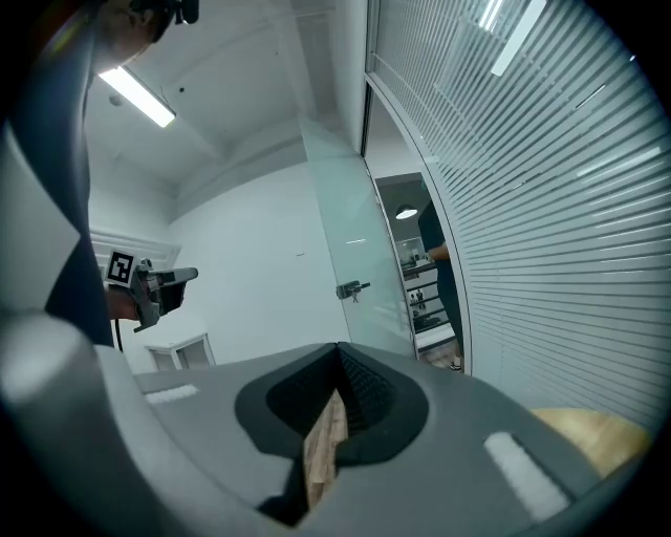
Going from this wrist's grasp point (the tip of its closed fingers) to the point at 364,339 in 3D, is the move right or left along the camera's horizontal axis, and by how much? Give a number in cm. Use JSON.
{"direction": "right", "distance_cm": 15.9}

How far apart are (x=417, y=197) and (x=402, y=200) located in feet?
1.012

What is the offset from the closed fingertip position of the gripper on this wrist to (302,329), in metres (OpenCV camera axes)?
(-0.363, 0.616, 1.466)

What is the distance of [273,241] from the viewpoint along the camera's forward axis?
1644 millimetres

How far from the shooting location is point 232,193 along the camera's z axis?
5.672ft

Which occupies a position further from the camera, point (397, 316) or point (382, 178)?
point (382, 178)

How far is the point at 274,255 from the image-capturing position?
1635 millimetres

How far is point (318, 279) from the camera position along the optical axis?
1.593 m

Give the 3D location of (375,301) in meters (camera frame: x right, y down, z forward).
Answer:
(0.255, 0.240, 1.036)

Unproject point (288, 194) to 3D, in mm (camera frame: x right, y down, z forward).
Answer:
(-555, -808, 1665)

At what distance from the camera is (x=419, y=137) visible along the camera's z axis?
1.827ft

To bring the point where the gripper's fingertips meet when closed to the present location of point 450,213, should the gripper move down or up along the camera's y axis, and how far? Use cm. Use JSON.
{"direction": "up", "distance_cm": 26.6}

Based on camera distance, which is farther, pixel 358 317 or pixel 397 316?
pixel 397 316

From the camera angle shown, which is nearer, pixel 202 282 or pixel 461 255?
pixel 461 255

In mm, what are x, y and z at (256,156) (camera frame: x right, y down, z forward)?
(-1097, -1469, 1751)

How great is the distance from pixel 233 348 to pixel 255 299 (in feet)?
2.449

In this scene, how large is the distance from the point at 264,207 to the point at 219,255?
819mm

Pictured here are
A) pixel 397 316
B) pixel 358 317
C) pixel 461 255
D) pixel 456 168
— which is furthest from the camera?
pixel 397 316

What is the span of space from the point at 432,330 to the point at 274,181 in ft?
8.955

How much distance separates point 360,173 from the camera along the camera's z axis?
1340 mm

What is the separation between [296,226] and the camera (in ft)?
5.373

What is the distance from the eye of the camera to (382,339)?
1006mm

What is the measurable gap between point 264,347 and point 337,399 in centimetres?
95.2

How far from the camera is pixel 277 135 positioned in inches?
69.00

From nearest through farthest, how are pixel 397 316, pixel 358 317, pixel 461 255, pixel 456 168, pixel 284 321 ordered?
pixel 456 168, pixel 461 255, pixel 358 317, pixel 397 316, pixel 284 321

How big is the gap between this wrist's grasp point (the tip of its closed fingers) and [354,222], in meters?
1.012

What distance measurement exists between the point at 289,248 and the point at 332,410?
159.5 centimetres
